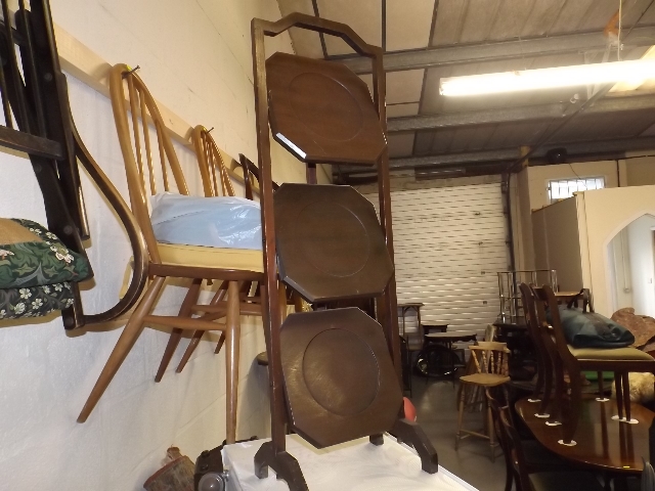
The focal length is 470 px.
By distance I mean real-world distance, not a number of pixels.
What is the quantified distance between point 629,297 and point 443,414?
16.1 feet

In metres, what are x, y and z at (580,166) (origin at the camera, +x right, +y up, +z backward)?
(4.23, 1.33, -7.82)

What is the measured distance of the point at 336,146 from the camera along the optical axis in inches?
45.9

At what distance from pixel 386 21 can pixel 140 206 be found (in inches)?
138

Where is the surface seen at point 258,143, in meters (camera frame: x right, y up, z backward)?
(-0.17, 0.24, -1.12)

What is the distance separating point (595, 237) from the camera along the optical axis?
5.86 m

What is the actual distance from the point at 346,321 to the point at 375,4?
11.1 ft

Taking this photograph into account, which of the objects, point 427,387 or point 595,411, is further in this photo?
point 427,387

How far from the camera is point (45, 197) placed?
2.93 feet

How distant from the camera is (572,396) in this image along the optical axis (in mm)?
2734

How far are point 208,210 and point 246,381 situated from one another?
155 cm

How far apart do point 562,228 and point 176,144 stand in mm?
6006

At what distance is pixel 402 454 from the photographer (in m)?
1.23

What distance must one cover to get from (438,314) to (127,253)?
7.56 meters

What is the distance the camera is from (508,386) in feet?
14.6

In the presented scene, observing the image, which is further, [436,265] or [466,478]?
[436,265]

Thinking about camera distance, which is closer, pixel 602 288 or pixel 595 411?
pixel 595 411

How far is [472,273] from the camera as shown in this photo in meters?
8.41

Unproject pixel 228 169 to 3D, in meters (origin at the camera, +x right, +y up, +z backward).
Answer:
(-0.48, 0.37, -2.28)

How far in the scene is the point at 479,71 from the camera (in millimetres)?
5008

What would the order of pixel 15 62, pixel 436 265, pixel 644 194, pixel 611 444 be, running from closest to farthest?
pixel 15 62 → pixel 611 444 → pixel 644 194 → pixel 436 265

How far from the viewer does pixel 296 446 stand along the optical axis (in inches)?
53.4

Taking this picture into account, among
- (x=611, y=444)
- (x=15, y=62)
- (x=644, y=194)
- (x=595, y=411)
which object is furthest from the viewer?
(x=644, y=194)
